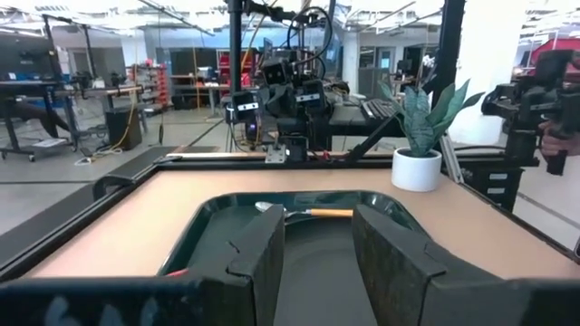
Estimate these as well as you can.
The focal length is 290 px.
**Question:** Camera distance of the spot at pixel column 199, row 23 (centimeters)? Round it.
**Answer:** 495

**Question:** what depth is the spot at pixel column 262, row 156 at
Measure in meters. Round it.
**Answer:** 0.92

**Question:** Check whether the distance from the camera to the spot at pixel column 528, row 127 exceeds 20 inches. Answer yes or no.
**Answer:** yes

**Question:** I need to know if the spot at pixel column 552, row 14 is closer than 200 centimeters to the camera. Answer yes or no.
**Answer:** no

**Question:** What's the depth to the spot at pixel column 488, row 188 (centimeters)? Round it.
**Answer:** 102

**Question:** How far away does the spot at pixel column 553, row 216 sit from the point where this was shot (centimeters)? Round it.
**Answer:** 214

